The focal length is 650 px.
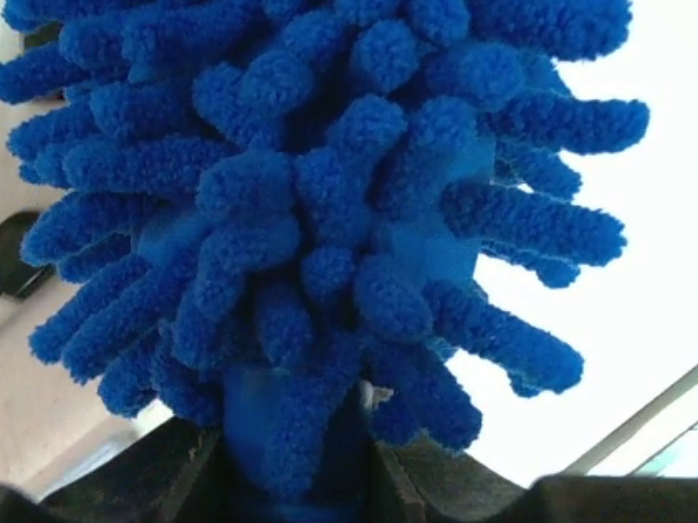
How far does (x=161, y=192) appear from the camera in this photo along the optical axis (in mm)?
93

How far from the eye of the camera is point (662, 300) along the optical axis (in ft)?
0.788

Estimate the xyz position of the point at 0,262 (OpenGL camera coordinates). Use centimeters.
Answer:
(-13.2, 0.0, -23.6)

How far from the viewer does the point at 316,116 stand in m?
0.090

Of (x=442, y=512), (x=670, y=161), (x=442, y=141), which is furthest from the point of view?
(x=670, y=161)

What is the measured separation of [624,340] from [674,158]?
66 millimetres

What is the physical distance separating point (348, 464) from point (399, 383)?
0.016m

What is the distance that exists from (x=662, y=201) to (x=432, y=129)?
0.181 m

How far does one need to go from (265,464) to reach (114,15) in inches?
2.71

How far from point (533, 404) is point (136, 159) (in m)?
0.196

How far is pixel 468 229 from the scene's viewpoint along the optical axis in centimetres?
9.2

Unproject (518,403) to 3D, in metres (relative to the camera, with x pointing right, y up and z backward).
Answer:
(0.063, -0.053, -0.246)

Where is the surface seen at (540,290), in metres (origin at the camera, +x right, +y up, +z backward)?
(0.069, -0.011, -0.242)

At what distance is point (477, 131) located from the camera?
9.2cm

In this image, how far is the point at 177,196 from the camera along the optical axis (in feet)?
0.307

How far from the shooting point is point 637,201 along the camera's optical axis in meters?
0.237

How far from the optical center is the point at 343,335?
0.092m

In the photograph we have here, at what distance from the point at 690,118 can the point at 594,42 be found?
0.574 ft

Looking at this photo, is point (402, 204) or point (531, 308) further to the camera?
point (531, 308)

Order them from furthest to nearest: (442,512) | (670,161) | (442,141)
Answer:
(670,161) → (442,141) → (442,512)

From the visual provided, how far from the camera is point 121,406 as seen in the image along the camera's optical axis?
0.346ft

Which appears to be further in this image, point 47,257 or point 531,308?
point 531,308

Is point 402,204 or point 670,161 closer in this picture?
point 402,204
